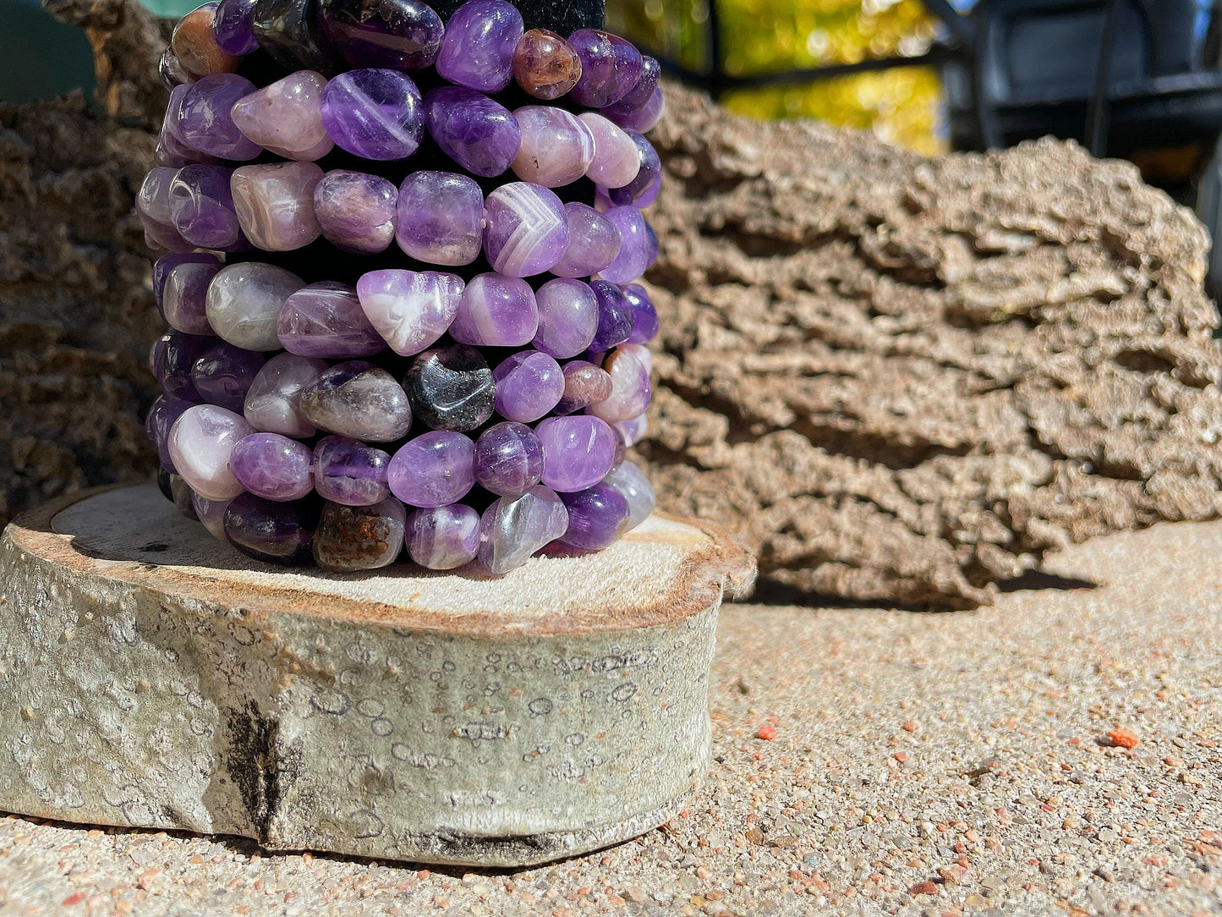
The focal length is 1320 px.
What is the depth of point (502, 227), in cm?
17.7
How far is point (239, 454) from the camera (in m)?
0.179
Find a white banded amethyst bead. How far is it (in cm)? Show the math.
Pixel: (358, 403)
Opposite edges: (302, 392), (411, 414)
Apparent size = √((411 - 302)² + (414 - 392)²) = 111 px
Actual size ≈ 1.5 cm
Distance = focal length × actual size / apparent size = 1320 × 1.5 / 111 = 17.8 cm
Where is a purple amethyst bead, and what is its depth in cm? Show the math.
Pixel: (409, 306)
Opposite edges: (360, 302), (457, 310)
Apparent size = √((457 - 360)² + (310 - 302)²) = 97 px
Actual size ≈ 1.3 cm
Distance = focal length × actual size / apparent size = 1320 × 1.3 / 97 = 17.7 cm
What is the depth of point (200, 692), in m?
0.172
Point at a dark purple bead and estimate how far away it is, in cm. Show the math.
Pixel: (374, 114)
Opposite edges: (323, 93), (423, 134)
Apparent size = √((423 - 323)² + (134 - 93)²) = 108 px
Actual size ≈ 1.4 cm
Distance = focal length × actual size / apparent size = 1320 × 1.4 / 108 = 17.1 cm
